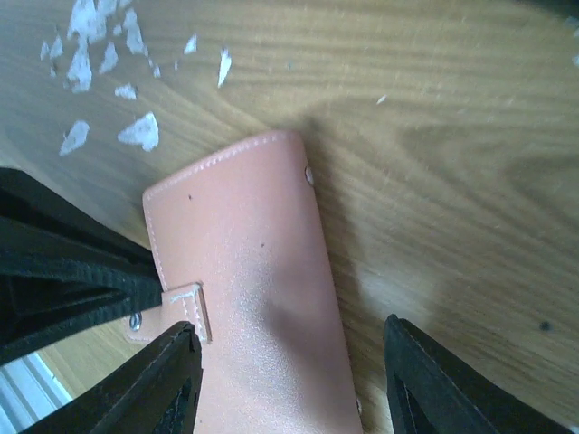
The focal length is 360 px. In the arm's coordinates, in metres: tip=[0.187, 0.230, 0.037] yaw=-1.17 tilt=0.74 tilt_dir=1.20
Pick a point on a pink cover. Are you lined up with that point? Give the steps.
Pink cover: at (233, 226)
Spot straight below the gripper: (315, 328)
Error right in the image ≈ -0.027 m
Error up in the image ≈ 0.031 m
Image right, in the arm's axes = (cos(yaw), sin(yaw)) = (cos(-1.17), sin(-1.17)) = (0.390, -0.921)
Image up, in the arm's axes = (-sin(yaw), cos(yaw)) = (0.921, 0.390)
Move = error right × image right + error up × image up = -0.027 × (0.390, -0.921) + 0.031 × (0.921, 0.390) = (0.018, 0.037) m
New position = tip + move = (0.187, 0.230) + (0.018, 0.037) = (0.205, 0.267) m
Length of the move = √(0.018² + 0.037²) = 0.041 m
Lined up (within 0.02 m)? 0.041 ≥ 0.02, so no
